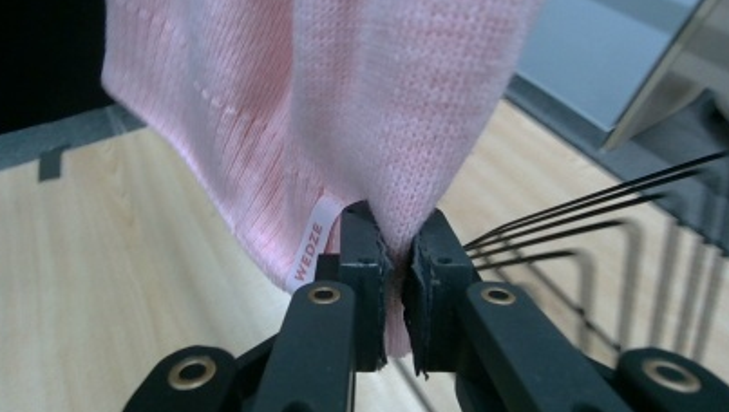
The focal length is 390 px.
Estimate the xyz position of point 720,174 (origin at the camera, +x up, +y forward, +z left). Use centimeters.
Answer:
(10.7, 134.6, -120.1)

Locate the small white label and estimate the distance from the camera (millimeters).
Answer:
(308, 252), 146 millimeters

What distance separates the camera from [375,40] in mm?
80

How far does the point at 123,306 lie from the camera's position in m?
0.314

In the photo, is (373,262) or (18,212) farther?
(18,212)

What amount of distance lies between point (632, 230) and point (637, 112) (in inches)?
44.55

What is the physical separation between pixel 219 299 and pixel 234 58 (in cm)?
25.1

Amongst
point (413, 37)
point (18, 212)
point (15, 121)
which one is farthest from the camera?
point (15, 121)

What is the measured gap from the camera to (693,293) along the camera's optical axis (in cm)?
35.6

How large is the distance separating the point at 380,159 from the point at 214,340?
0.271 meters

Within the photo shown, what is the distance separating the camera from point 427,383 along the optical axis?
29.1cm

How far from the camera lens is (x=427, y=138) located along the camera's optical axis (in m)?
0.079

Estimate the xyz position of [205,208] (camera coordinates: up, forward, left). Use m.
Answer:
(-0.003, 0.385, 0.158)

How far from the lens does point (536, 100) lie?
1534 millimetres

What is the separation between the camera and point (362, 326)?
79mm

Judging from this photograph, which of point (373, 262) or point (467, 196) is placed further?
point (467, 196)

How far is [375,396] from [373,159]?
0.244 meters

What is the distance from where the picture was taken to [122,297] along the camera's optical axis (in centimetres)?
31.9
